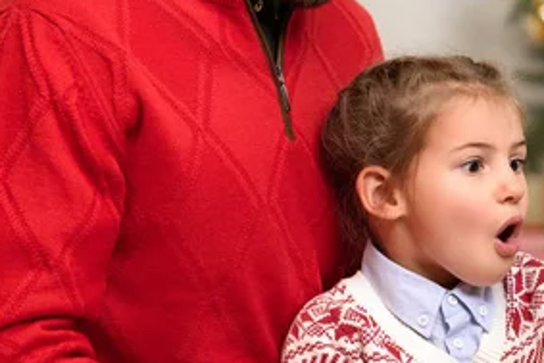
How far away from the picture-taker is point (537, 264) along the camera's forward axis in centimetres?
168

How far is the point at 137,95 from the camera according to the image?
1.46 m

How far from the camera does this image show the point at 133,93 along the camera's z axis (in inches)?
57.6

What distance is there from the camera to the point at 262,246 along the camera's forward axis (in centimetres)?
154

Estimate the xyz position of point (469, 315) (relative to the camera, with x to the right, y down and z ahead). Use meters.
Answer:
(0.21, 0.14, 1.59)

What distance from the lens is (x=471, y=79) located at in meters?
1.63

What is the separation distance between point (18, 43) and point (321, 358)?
1.42ft

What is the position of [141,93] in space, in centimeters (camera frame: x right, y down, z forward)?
(-13, -8, 146)

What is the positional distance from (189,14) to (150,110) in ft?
0.44

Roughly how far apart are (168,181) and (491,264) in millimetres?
352

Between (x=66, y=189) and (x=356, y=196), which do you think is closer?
(x=66, y=189)

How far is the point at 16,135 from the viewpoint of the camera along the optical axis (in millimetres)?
1403

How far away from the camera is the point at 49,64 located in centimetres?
141

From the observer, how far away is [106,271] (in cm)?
148

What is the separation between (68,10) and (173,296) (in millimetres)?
298

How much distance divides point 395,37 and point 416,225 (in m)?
2.68

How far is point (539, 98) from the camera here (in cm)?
462

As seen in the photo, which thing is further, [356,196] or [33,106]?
[356,196]

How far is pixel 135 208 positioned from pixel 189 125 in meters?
0.10

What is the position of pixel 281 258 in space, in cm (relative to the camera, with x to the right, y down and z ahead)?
(1, 8, 156)
